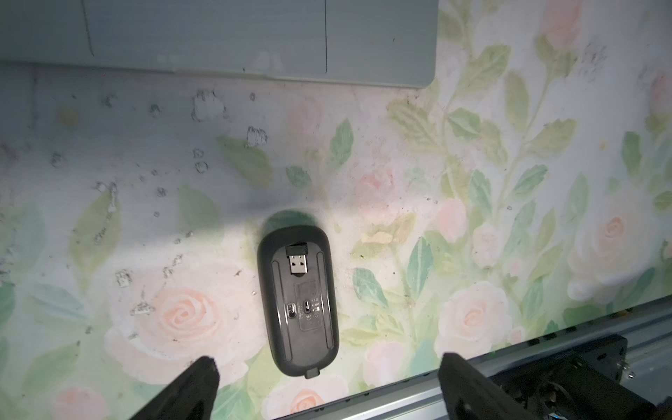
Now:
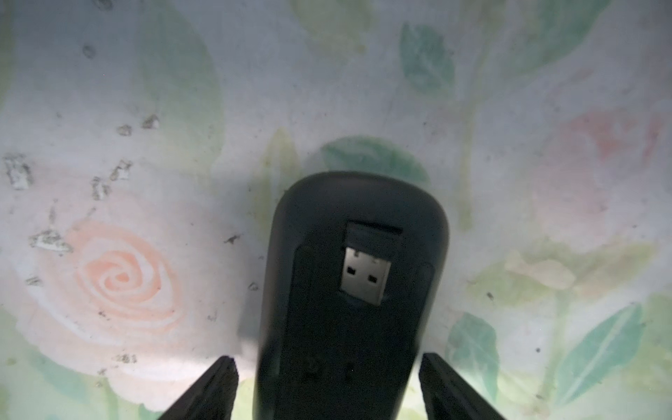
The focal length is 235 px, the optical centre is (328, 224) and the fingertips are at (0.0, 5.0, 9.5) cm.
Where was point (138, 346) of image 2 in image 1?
[198, 351]
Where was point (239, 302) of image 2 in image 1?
[248, 304]
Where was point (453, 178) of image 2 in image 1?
[325, 214]
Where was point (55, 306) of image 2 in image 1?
[147, 346]
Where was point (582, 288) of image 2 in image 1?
[397, 239]
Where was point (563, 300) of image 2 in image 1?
[392, 247]
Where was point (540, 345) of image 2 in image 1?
[393, 270]
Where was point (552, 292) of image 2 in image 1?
[386, 245]
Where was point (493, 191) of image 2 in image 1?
[343, 213]
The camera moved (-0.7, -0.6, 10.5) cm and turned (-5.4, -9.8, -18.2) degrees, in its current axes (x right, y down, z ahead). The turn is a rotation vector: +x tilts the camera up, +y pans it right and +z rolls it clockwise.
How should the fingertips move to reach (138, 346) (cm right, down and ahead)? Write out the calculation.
In image 1: (198, 351)
Lens distortion: small
Without the rotation = (198, 351) rotated by (5.4, 9.8, 18.2) degrees = (224, 280)
Disparity in x = 224 - 138 = 86 px
Pixels from centre = 224 - 328 = -104 px
Depth = (focal length * move right - pixels from centre * move ahead) / disparity = (235 * (-0.7) - (-104) * 10.5) / 86 = (-164.5 - (-1092)) / 86 = 927.5 / 86 = 10.8 cm
Right of the camera ≈ -8.7 cm
Down from the camera ≈ 5.2 cm
Offset = (right, down, depth) - fingertips = (-8.7, 5.2, 10.8) - (0.0, 5.0, 9.5) = (-8.7, 0.2, 1.3) cm
Between the fingers? no
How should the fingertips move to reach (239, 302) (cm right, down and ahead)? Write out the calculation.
In image 1: (248, 304)
Lens distortion: small, but non-square pixels can throw off triangulation
Depth ≈ 9.4 cm
Right of the camera ≈ -3.5 cm
Down from the camera ≈ 2.9 cm
Offset = (right, down, depth) - fingertips = (-3.5, 2.9, 9.4) - (0.0, 5.0, 9.5) = (-3.5, -2.1, -0.1) cm
Between the fingers? no
